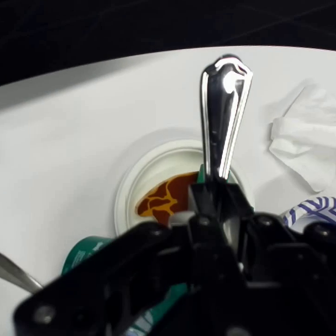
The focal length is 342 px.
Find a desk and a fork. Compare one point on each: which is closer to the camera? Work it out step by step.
Desk: pixel (36, 154), depth ≈ 33.0 cm
Fork: pixel (226, 110), depth ≈ 15.7 cm
Depths: 15.7 < 33.0
Closer: fork
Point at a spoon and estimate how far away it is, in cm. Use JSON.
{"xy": [10, 271], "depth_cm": 31.6}
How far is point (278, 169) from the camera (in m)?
0.406
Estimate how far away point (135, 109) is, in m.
0.359
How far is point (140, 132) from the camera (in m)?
0.360
